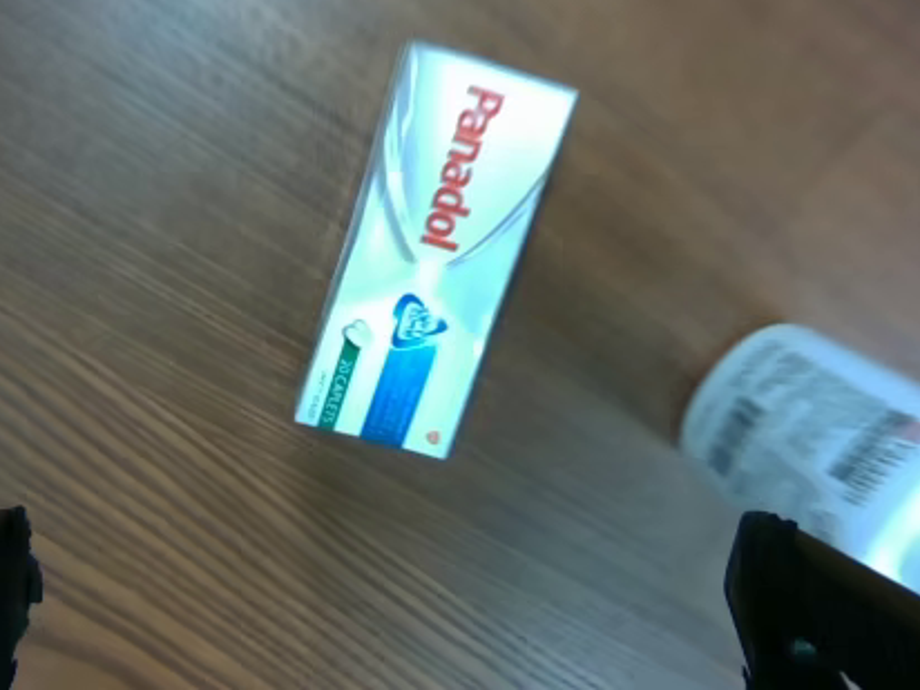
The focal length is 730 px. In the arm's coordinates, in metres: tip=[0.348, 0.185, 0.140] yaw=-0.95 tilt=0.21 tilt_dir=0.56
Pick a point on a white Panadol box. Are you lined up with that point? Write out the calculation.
White Panadol box: at (476, 117)
Where the gripper would land: (378, 302)
Error right in the picture: about 0.028 m
Error up in the picture: about 0.053 m
Picture right, in the arm's axes = (cos(yaw), sin(yaw)) = (cos(-0.95), sin(-0.95)) = (0.582, -0.813)
Picture up, in the arm's axes = (-sin(yaw), cos(yaw)) = (0.813, 0.582)
Move = error right * picture right + error up * picture up = 0.028 * (0.582, -0.813) + 0.053 * (0.813, 0.582) = (0.059, 0.008) m
Target = tip + move = (0.348, 0.185) + (0.059, 0.008) = (0.407, 0.193) m
Distance to move = sqrt(0.059^2 + 0.008^2) = 0.060 m
Lined up (within 0.02 m)? 0.060 >= 0.02, so no
